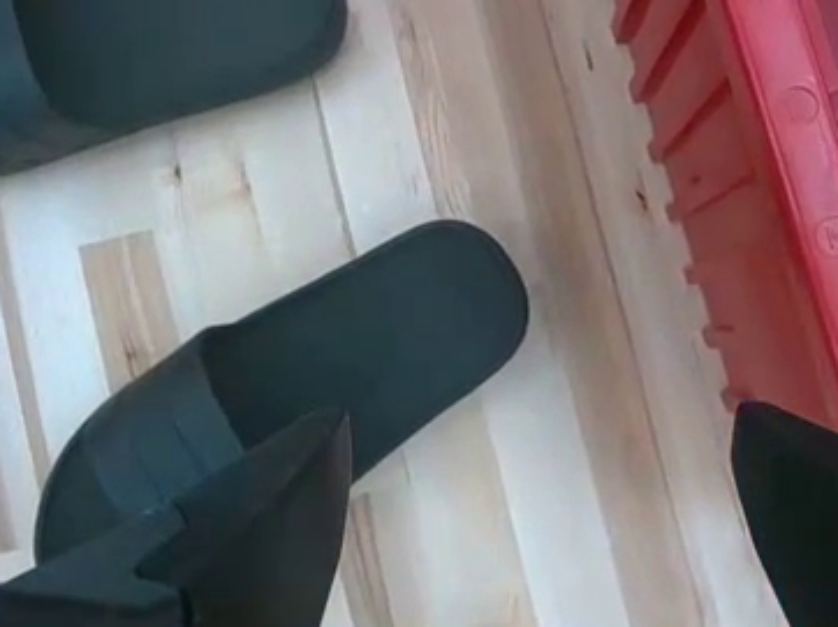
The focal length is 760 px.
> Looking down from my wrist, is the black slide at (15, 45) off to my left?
Yes.
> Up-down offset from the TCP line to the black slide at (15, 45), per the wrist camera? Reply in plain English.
Should be 0.047 metres up.
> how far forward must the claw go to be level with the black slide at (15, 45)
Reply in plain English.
The black slide at (15, 45) is 0.235 metres ahead.
